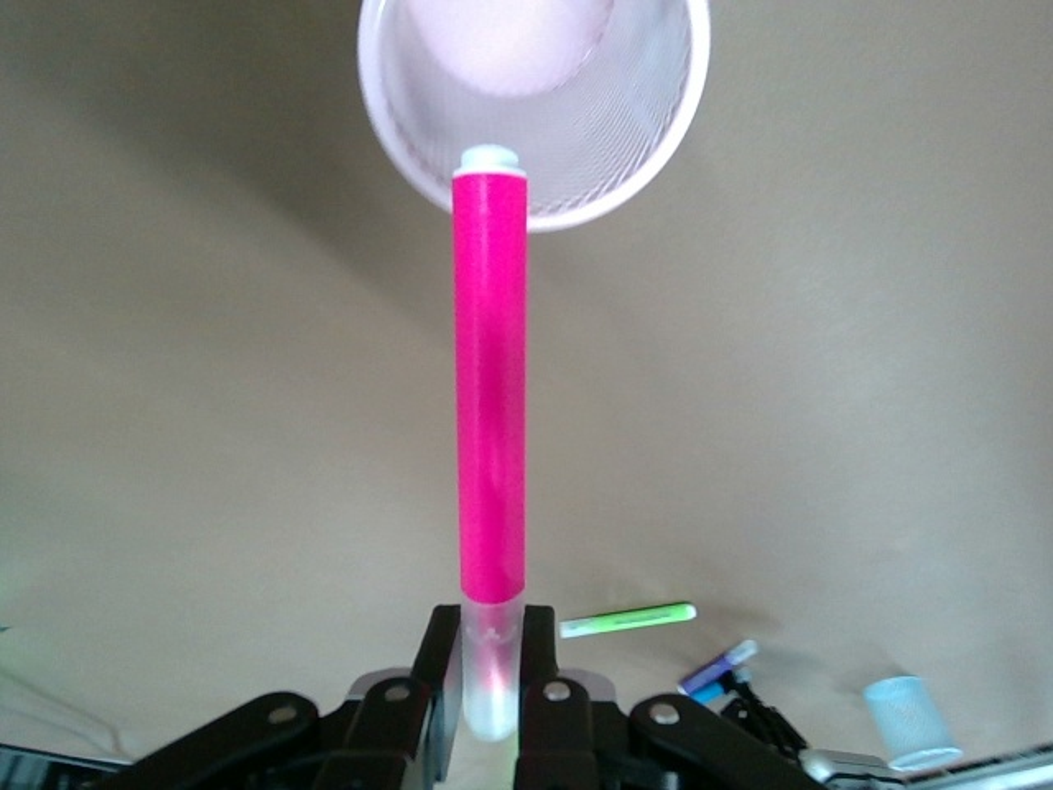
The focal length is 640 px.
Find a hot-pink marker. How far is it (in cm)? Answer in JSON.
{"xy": [487, 181], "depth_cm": 11.7}
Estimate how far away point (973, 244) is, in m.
0.343
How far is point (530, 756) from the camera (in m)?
0.093
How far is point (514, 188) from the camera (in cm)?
12.0
